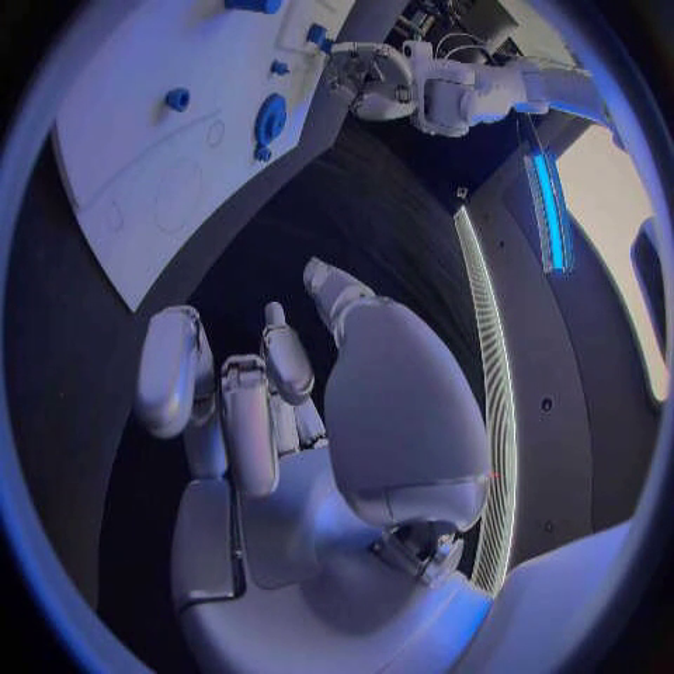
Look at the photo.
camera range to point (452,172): 203.5cm
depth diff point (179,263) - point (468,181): -186.4cm
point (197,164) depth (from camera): 12.8cm
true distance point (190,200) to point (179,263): 7.0cm
